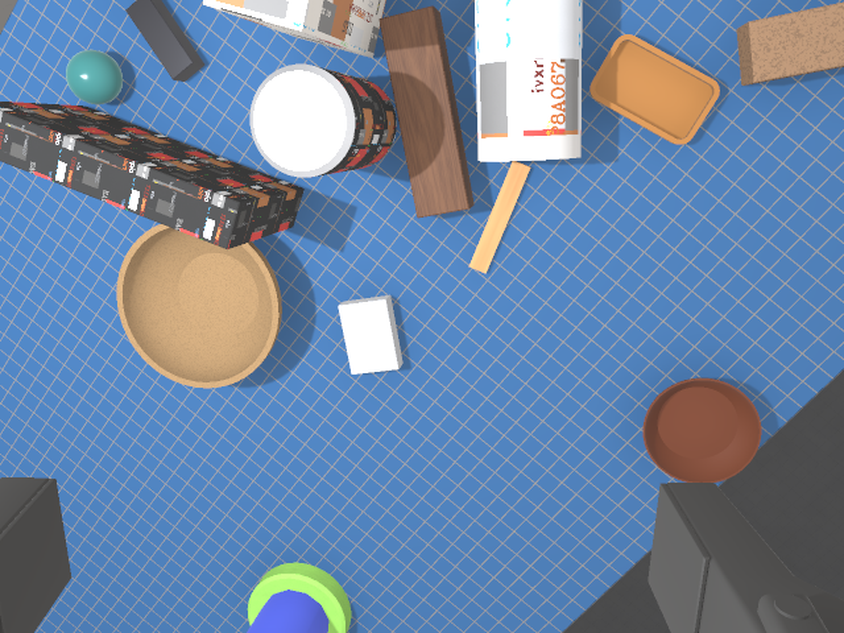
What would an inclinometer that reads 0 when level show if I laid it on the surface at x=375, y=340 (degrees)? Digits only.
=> 0
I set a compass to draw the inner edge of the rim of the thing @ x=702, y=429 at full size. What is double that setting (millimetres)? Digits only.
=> 79
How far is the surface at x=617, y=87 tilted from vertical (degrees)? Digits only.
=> 90
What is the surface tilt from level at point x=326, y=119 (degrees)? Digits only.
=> 0
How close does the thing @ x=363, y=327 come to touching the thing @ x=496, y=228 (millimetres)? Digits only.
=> 67
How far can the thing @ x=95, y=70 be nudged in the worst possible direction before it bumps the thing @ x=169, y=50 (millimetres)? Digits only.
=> 31
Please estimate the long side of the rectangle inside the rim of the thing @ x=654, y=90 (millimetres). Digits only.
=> 71
